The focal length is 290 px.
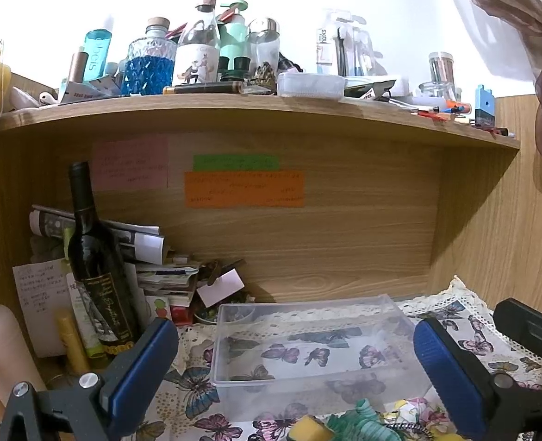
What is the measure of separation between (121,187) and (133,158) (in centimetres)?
5.5

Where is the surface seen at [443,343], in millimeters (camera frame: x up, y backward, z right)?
(-42, -78, 59)

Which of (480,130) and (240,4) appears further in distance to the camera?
(240,4)

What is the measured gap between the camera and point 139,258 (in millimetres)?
368

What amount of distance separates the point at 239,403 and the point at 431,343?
0.239 m

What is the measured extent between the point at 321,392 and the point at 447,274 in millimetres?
426

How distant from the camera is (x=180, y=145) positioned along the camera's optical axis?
0.452 m

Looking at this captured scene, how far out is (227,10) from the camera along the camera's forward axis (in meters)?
0.362

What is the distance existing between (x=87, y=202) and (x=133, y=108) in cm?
12.7

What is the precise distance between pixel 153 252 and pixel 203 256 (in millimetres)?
143

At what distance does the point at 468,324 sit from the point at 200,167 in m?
0.549

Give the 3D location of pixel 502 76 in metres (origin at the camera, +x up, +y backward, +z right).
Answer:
(0.301, -0.369, 0.446)

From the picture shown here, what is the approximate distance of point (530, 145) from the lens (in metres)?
0.301

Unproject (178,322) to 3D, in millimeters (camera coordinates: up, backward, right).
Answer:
(-151, -397, -143)

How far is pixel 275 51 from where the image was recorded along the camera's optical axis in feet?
1.165

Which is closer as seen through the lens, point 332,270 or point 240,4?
point 240,4

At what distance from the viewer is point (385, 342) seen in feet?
1.315

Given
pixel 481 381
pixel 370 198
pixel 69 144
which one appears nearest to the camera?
pixel 481 381

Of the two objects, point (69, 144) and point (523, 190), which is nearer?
point (523, 190)

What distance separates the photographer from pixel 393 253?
1.850 ft

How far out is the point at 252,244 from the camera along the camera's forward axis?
20.09 inches

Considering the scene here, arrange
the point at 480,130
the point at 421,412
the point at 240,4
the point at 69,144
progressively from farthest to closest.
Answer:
the point at 69,144
the point at 240,4
the point at 480,130
the point at 421,412

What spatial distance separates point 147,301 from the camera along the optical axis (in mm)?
373
